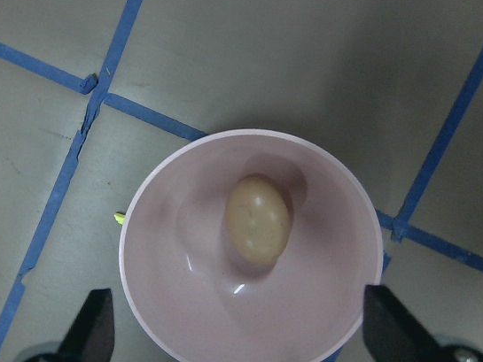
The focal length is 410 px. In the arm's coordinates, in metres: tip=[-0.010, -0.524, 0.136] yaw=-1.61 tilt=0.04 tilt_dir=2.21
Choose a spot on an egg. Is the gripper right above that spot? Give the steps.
Egg: at (257, 216)
Spot straight below the gripper: (227, 217)
Gap right in the image ≈ 0.019 m
Gap up in the image ≈ 0.003 m
Image right, in the arm's axes = (cos(yaw), sin(yaw)) = (cos(-1.61), sin(-1.61)) = (-0.039, -0.999)
Image up, in the arm's axes = (-sin(yaw), cos(yaw)) = (0.999, -0.039)
Move = gap right × image right + gap up × image up = 0.019 × (-0.039, -0.999) + 0.003 × (0.999, -0.039) = (0.002, -0.019) m
Goal = tip + move = (-0.010, -0.524) + (0.002, -0.019) = (-0.008, -0.543) m
Distance to move = √(0.002² + (-0.019)²) = 0.019 m
Lined up (within 0.02 m)? 0.019 < 0.02, so yes
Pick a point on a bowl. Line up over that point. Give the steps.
Bowl: at (207, 308)
Spot straight below the gripper: (227, 217)
Gap right in the image ≈ -0.012 m
Gap up in the image ≈ -0.067 m
Image right, in the arm's axes = (cos(yaw), sin(yaw)) = (cos(-1.61), sin(-1.61)) = (-0.039, -0.999)
Image up, in the arm's axes = (-sin(yaw), cos(yaw)) = (0.999, -0.039)
Move = gap right × image right + gap up × image up = -0.012 × (-0.039, -0.999) + (-0.067) × (0.999, -0.039) = (-0.066, 0.015) m
Goal = tip + move = (-0.010, -0.524) + (-0.066, 0.015) = (-0.076, -0.509) m
Distance to move = √((-0.066)² + 0.015²) = 0.068 m
Lined up to begin with (within 0.02 m)? 0.068 ≥ 0.02, so no
